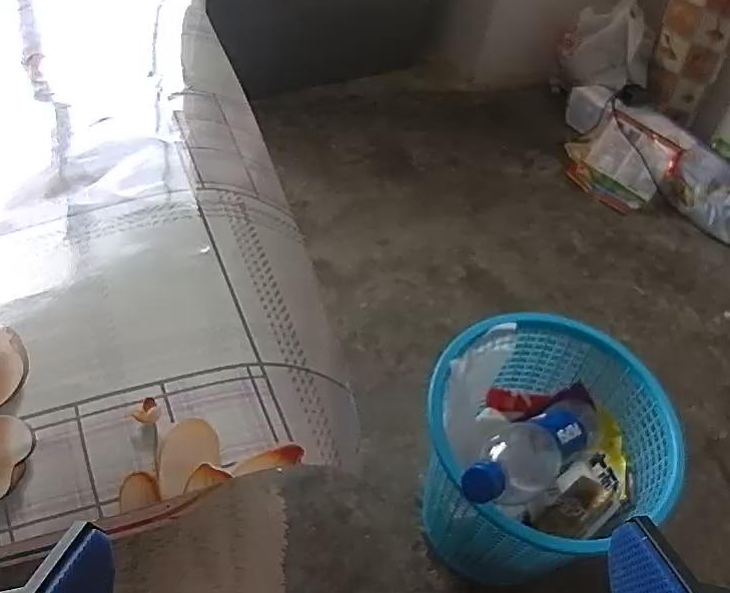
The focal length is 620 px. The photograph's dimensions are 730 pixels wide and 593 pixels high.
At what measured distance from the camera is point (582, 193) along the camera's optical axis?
3.846 ft

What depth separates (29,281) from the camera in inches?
8.43

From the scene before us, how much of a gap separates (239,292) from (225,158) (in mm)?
98

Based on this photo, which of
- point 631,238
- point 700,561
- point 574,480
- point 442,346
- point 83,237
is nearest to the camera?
point 83,237

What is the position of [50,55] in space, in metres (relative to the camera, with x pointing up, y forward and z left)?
(0.165, 0.351, 0.207)

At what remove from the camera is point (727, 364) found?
0.91 m

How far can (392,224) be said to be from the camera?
1014 mm

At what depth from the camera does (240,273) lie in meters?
0.24

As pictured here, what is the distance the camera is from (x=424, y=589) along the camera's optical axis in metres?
0.61

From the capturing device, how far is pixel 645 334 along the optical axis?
0.93 m

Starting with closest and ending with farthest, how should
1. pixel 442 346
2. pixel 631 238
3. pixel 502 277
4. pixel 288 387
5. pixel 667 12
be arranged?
pixel 288 387, pixel 442 346, pixel 502 277, pixel 631 238, pixel 667 12

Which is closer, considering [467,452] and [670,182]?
[467,452]

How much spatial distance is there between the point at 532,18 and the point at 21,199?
4.472 ft

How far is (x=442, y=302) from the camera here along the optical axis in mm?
907

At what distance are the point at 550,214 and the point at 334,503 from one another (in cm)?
69.1

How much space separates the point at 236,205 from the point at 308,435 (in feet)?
0.39

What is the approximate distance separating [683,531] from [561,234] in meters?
0.56

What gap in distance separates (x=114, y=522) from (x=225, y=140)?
0.681 feet

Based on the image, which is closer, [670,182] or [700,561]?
[700,561]

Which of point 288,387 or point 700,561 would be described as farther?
point 700,561

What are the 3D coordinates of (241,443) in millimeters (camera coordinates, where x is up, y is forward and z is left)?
(-44, 182, 38)

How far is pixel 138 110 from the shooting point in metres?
0.31

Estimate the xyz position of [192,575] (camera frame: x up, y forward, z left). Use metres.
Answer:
(-0.109, 0.220, 0.069)
